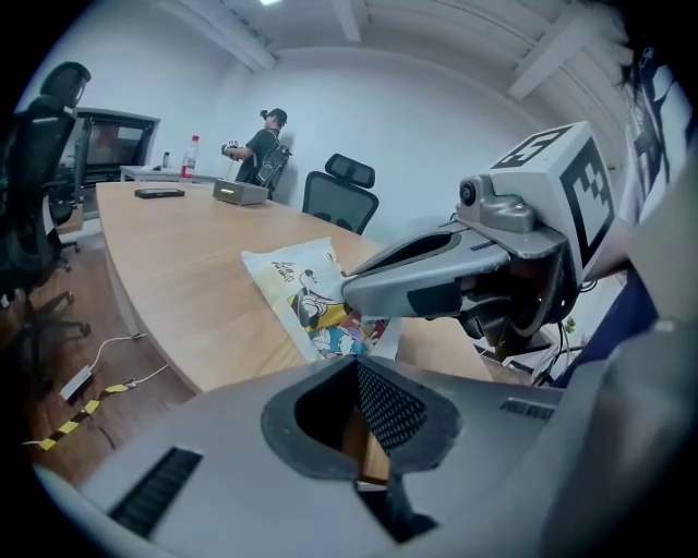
The actual distance between the spot at (219, 194) and the spot at (254, 168) is close to 114.5 centimetres.
Taking depth into account, the spot at (200, 245) and the spot at (218, 214) are 20.9 centimetres apart.
The estimated distance from the spot at (206, 339) to the spot at (423, 173) is 171.6 centimetres.
Seen from the camera, the spot at (423, 173) lies at a depth of 127.8 centimetres.
Judging by eye, the spot at (350, 185) is 106.3 centimetres from the camera.
Of the spot at (206, 339) and the spot at (200, 245), the more distant from the viewpoint is the spot at (200, 245).
Comparing the spot at (219, 194) and the spot at (218, 214), the smaller distance from the camera belongs to the spot at (218, 214).
